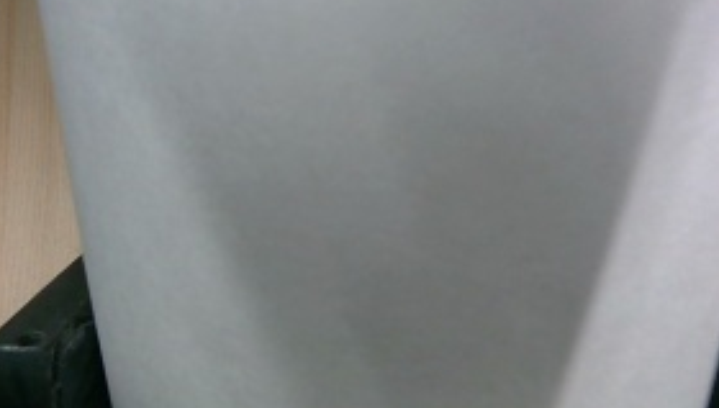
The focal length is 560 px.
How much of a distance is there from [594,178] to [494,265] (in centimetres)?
1.1

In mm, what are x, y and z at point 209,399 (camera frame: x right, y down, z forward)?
(-15, 20, 56)

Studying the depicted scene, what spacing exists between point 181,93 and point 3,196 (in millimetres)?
199

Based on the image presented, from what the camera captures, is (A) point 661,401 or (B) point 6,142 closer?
(A) point 661,401

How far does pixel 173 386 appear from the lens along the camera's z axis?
0.057 m

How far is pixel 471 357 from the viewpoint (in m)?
0.052

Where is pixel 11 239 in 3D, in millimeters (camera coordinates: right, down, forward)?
(-128, 13, 196)

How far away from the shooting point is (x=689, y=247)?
53mm

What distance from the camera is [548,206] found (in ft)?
0.155

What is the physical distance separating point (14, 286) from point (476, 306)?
7.58 inches

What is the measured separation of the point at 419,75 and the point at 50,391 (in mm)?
54

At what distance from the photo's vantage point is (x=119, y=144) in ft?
0.161

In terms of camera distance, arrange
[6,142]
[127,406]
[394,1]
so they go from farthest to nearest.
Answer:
[6,142], [127,406], [394,1]

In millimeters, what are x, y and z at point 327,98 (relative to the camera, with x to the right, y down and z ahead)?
(-3, -8, 43)

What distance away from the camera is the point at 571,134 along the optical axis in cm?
4.5

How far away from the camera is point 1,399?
6.1 centimetres

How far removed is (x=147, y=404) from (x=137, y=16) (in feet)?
0.135

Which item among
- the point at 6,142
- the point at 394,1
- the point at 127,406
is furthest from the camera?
the point at 6,142

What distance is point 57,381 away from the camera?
2.45 inches

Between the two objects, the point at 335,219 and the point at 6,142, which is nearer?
the point at 335,219

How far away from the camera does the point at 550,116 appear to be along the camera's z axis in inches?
1.76

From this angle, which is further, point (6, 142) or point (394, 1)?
point (6, 142)
